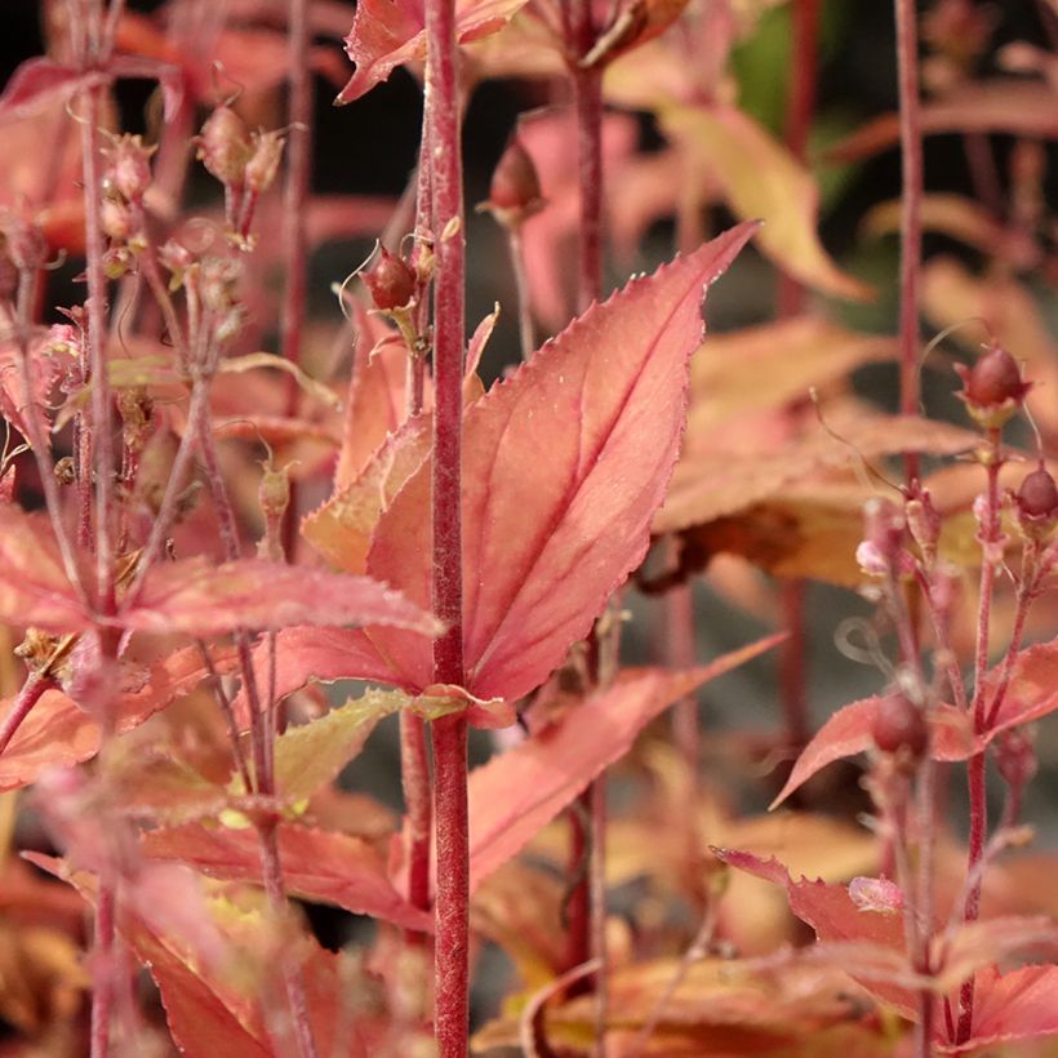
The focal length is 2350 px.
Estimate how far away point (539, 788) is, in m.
0.32
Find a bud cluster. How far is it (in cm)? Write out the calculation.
Location: (124, 201)
Endpoints: (119, 278), (130, 136)
Span in pixels = √((130 - 119)² + (278 - 136)²) = 142 px
Actual span ≈ 1.6 cm
Depth = focal length · actual span / span in pixels = 2350 · 1.6 / 142 = 26.5 cm
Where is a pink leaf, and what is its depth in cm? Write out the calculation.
Location: (558, 480)
Endpoints: (422, 685), (743, 225)
Span in pixels = √((743 - 422)² + (685 - 225)²) = 561 px
Actual span ≈ 6.8 cm
Depth = focal length · actual span / span in pixels = 2350 · 6.8 / 561 = 28.5 cm
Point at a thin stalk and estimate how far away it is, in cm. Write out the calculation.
Location: (978, 703)
Endpoints: (963, 1039), (994, 430)
Span in pixels = √((994 - 963)² + (1039 - 430)²) = 610 px
Actual span ≈ 7.3 cm
Depth = focal length · actual span / span in pixels = 2350 · 7.3 / 610 = 28.1 cm
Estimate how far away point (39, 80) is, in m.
0.25
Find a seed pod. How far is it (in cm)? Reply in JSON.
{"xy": [992, 387], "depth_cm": 27.2}
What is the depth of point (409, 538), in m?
0.28
